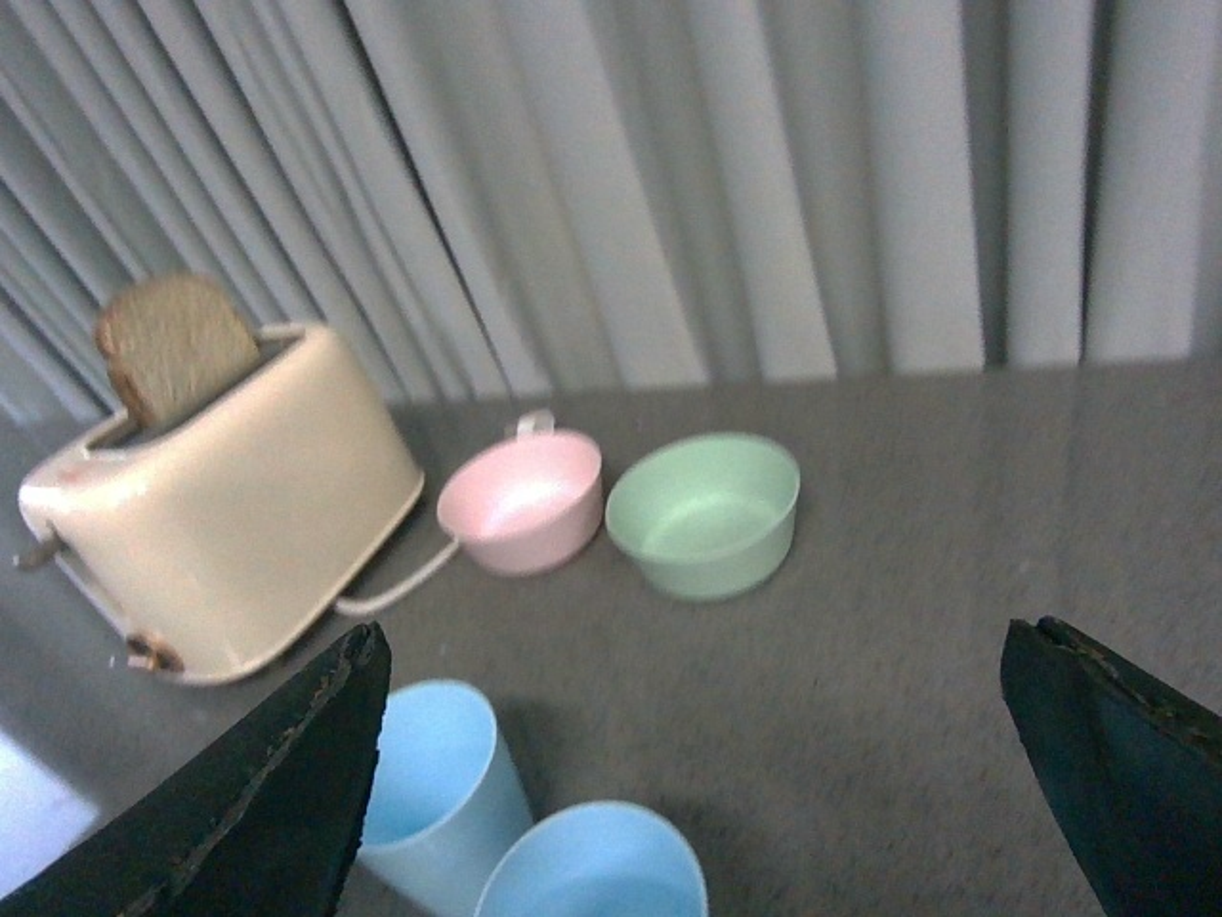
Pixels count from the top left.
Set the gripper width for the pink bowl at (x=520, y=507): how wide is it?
11.7 cm
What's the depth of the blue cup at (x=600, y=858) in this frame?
27.3 cm or so.
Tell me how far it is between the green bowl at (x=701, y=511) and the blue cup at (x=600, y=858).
Roughly 27.0 cm.
